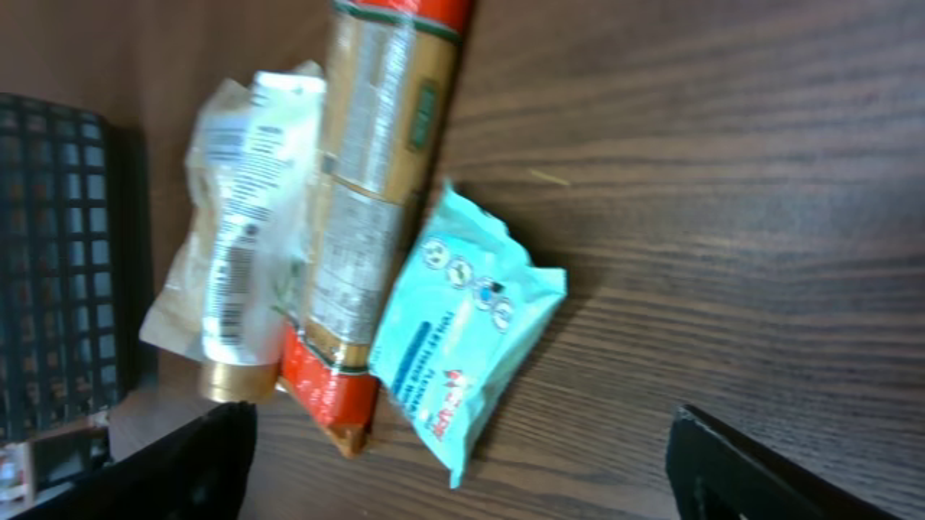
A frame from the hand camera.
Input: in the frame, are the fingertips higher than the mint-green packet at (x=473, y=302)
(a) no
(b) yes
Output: a
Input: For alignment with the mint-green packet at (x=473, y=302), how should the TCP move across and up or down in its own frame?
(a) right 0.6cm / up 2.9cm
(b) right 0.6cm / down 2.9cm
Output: b
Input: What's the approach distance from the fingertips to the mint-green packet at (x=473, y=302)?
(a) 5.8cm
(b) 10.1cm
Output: b
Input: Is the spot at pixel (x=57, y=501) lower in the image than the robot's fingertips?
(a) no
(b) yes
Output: b
